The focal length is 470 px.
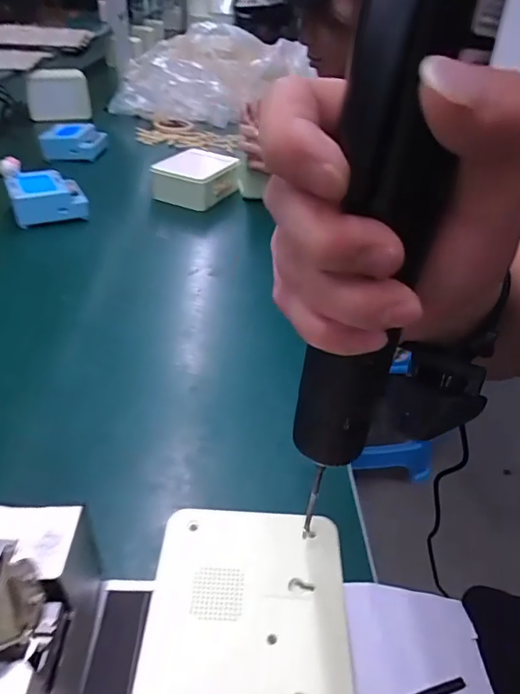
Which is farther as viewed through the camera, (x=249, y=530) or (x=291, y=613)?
(x=249, y=530)

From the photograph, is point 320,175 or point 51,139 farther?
point 51,139

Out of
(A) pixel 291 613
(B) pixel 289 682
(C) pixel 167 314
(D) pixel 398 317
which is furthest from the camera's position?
(C) pixel 167 314

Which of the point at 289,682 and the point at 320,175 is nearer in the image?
the point at 320,175

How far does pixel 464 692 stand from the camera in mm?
281

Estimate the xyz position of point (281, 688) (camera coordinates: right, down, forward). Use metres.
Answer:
(0.011, 0.160, 0.225)

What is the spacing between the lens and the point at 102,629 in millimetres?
286

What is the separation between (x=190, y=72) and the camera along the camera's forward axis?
1.164m

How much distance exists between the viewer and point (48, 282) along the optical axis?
2.418 ft

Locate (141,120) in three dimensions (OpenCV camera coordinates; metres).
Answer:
(-0.286, -0.550, 1.142)

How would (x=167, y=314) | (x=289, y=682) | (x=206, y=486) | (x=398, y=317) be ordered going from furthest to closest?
1. (x=167, y=314)
2. (x=206, y=486)
3. (x=289, y=682)
4. (x=398, y=317)

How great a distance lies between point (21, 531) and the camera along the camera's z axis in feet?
0.810

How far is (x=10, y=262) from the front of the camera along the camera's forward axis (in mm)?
701

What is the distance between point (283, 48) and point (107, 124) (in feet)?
1.714

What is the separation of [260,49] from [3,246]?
980mm

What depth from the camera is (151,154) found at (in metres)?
1.010

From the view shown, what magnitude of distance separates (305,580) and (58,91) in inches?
51.07

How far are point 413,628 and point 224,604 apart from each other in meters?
0.136

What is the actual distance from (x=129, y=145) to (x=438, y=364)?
100.0 centimetres

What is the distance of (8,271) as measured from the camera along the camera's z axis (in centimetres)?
70.0

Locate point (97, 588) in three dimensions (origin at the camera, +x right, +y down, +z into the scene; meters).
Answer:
(-0.102, 0.152, 0.303)

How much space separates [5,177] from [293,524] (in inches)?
26.33

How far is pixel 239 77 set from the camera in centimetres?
128.8
